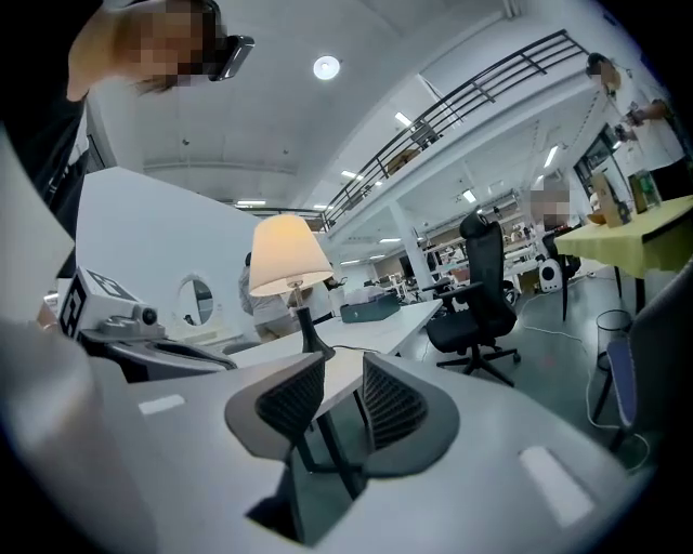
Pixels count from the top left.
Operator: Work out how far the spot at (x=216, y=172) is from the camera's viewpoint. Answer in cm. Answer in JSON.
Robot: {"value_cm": 430}
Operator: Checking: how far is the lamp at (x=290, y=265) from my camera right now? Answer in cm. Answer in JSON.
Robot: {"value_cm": 31}
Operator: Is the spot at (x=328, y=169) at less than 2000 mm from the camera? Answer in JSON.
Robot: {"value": false}
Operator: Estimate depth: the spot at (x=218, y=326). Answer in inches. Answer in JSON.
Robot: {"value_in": 65}
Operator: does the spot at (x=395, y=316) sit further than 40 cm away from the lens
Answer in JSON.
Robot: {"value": true}
